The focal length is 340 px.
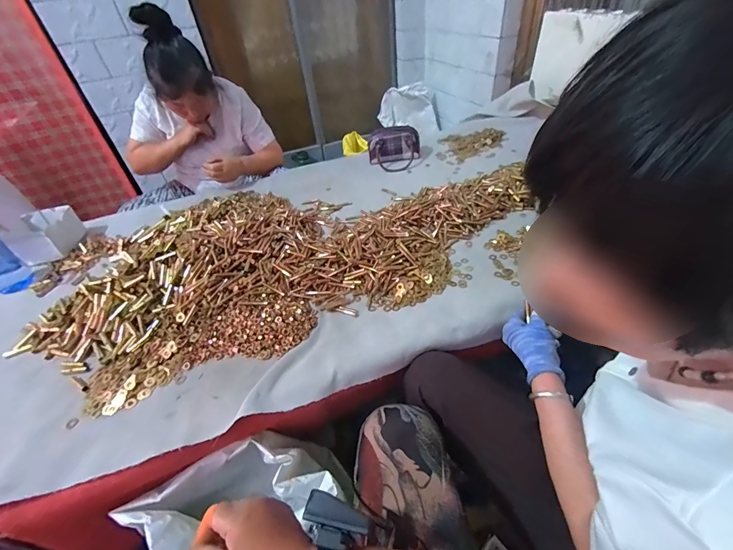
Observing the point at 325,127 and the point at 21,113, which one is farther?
the point at 325,127

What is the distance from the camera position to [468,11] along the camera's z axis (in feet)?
4.901

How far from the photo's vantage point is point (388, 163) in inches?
45.45

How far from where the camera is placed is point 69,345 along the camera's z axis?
66.7 cm

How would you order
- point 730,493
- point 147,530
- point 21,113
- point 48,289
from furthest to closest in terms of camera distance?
point 21,113 > point 48,289 > point 147,530 > point 730,493

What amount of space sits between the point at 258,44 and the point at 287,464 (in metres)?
2.182

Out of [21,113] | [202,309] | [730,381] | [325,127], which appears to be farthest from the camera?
[325,127]

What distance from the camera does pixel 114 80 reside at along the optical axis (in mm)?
1435

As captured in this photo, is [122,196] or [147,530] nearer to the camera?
[147,530]

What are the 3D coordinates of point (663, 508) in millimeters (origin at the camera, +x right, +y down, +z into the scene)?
(200, 157, 225)

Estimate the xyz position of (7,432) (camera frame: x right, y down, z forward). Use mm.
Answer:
(-575, 253, 560)

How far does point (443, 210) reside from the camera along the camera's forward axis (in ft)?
2.754

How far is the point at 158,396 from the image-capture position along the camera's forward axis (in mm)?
582

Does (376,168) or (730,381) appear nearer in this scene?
(730,381)

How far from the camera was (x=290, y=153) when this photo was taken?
1.945 metres

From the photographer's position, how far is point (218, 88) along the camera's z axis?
113.1 centimetres

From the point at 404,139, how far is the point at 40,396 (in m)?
1.076

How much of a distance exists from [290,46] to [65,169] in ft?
4.073

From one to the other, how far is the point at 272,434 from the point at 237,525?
264mm

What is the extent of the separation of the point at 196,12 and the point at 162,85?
69.5 centimetres

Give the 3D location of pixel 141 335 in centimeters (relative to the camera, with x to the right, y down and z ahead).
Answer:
(-43.0, 11.5, 66.0)

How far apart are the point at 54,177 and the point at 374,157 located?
1.591m

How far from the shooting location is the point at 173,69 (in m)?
1.006
